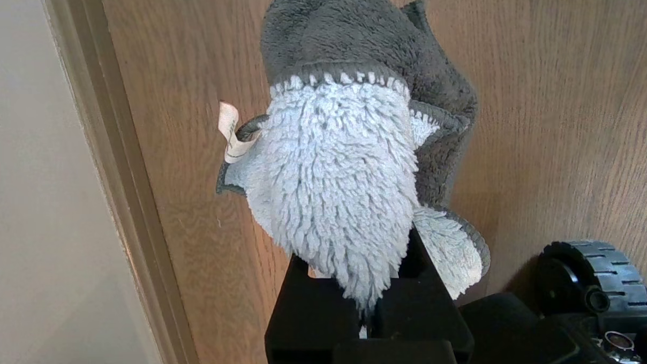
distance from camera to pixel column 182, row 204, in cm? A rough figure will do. 49cm
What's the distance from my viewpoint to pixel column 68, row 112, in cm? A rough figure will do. 36cm
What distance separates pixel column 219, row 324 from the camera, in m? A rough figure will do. 0.59m
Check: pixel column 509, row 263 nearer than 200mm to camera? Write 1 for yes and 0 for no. 0
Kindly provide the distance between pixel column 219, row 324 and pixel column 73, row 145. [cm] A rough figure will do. 37cm
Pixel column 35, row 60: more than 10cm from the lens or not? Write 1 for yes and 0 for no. 1
